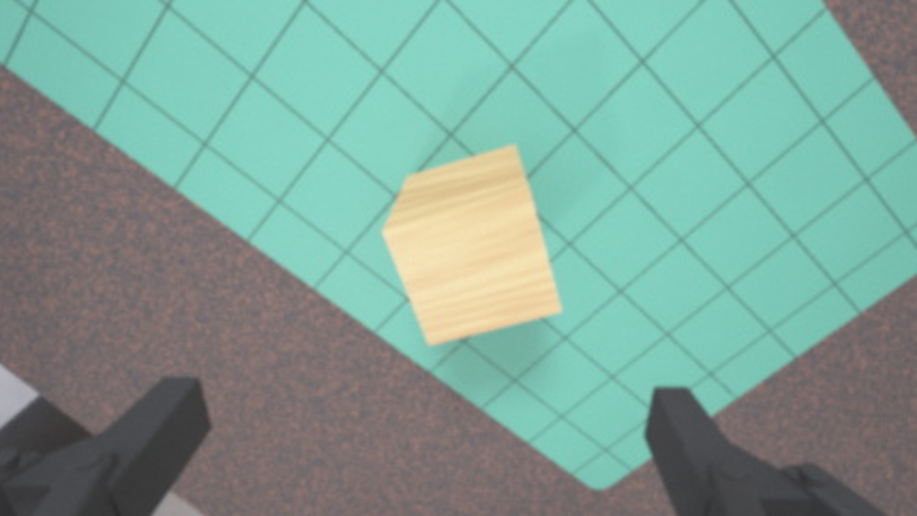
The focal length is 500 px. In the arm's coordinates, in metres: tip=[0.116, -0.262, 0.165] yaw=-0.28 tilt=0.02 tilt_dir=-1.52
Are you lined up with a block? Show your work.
Block: at (472, 247)
Where the gripper would land: (447, 259)
Error right in the image: about 0.010 m
Error up in the image: about 0.005 m
Image right, in the arm's axes = (cos(yaw), sin(yaw)) = (cos(-0.28), sin(-0.28)) = (0.961, -0.276)
Image up, in the arm's axes = (-sin(yaw), cos(yaw)) = (0.276, 0.961)
Move = error right * image right + error up * image up = 0.010 * (0.961, -0.276) + 0.005 * (0.276, 0.961) = (0.011, 0.002) m
Goal = tip + move = (0.116, -0.262) + (0.011, 0.002) = (0.127, -0.260) m
Length of the move = sqrt(0.011^2 + 0.002^2) = 0.011 m
Lined up (within 0.02 m)? 0.011 < 0.02, so yes
